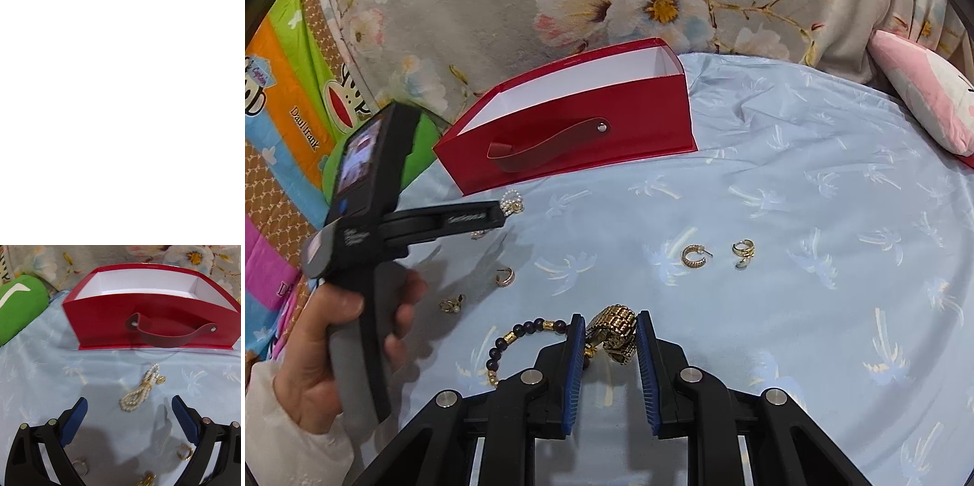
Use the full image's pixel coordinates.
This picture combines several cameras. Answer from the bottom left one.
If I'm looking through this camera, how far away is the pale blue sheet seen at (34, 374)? Somewhere near 6.7 in.
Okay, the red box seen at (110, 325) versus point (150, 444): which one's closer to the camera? That's point (150, 444).
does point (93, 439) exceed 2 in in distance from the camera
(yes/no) Yes
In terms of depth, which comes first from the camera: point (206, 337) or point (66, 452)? Point (66, 452), by the look of it.
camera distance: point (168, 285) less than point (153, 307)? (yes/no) No
